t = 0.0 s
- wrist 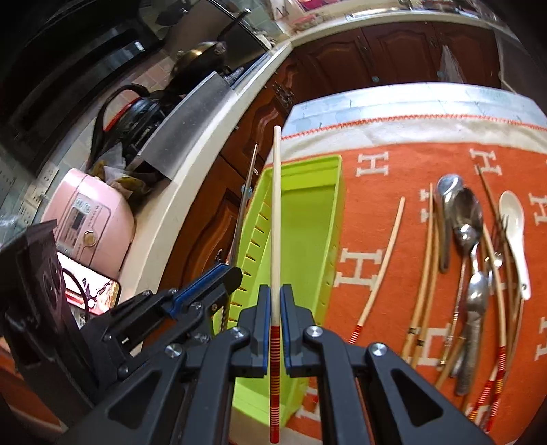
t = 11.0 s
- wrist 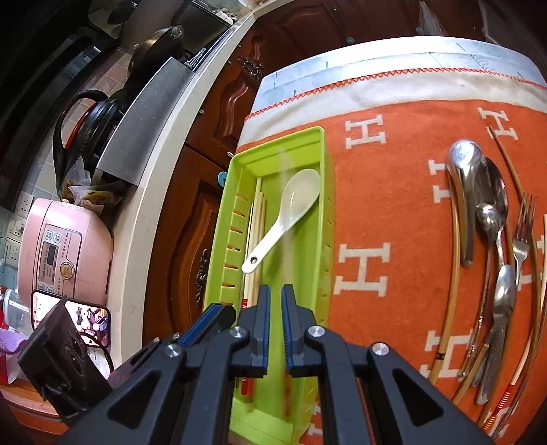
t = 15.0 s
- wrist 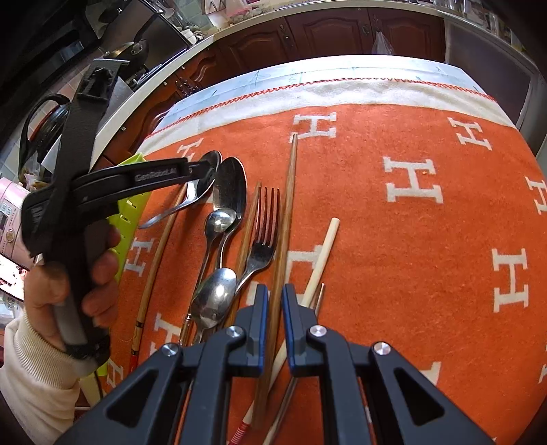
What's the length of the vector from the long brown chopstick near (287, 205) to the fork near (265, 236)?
1 inch
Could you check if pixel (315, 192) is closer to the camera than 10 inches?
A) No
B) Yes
B
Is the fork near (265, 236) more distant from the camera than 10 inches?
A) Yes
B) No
B
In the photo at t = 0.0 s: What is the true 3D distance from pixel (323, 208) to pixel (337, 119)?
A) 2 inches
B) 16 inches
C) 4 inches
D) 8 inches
D
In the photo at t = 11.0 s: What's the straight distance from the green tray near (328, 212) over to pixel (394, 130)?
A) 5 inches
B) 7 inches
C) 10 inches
A
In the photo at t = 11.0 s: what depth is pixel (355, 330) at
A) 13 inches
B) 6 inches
B
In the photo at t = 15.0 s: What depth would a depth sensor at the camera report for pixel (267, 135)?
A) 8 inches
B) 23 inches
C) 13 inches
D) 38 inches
A
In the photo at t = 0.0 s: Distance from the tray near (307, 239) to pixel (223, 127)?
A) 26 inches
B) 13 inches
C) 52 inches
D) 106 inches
B
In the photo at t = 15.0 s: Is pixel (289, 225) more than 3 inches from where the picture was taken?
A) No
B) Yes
B
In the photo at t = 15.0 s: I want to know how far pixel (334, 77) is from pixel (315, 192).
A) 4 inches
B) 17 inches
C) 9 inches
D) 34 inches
C
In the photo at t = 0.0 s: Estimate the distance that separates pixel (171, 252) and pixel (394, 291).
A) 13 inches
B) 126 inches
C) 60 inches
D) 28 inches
A
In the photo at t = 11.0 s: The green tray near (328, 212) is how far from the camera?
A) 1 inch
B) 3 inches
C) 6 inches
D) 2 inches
C
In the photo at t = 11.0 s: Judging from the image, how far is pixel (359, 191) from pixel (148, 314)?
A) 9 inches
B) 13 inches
B
